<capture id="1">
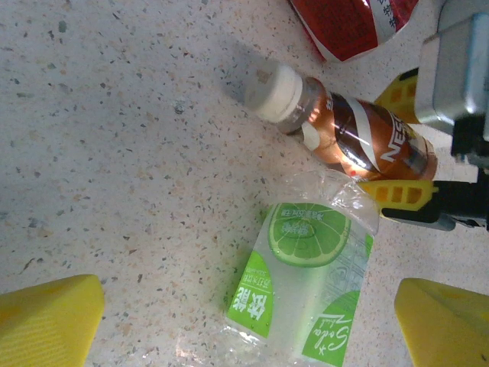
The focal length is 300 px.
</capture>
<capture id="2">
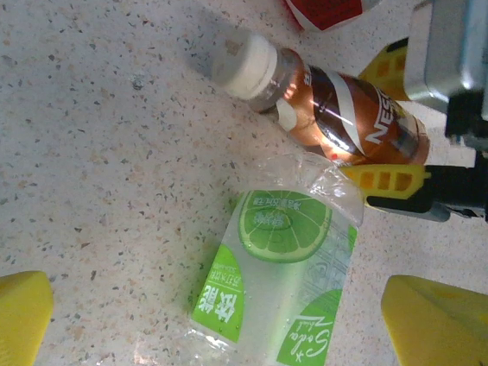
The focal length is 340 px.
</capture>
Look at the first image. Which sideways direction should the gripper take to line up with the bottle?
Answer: Right.
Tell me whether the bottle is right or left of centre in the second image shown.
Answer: Right.
